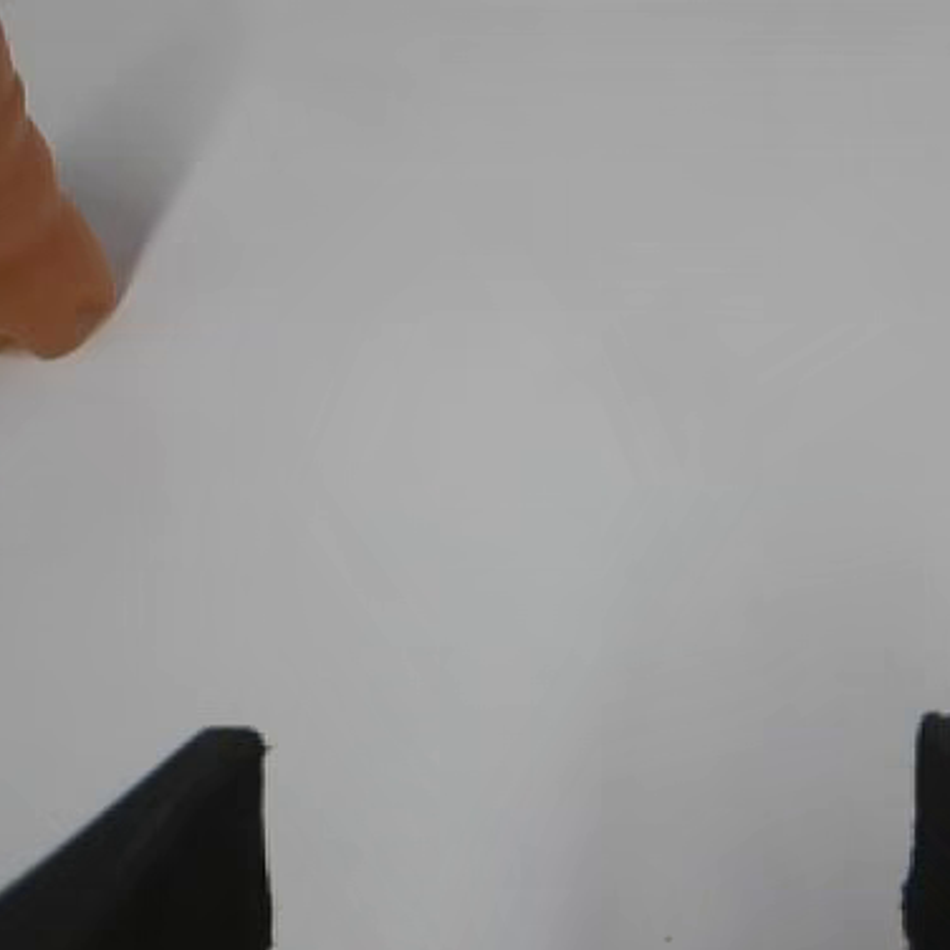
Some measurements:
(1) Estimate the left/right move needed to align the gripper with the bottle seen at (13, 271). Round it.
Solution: Left by 8 inches
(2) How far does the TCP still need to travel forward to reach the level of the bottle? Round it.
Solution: Roughly 13 inches
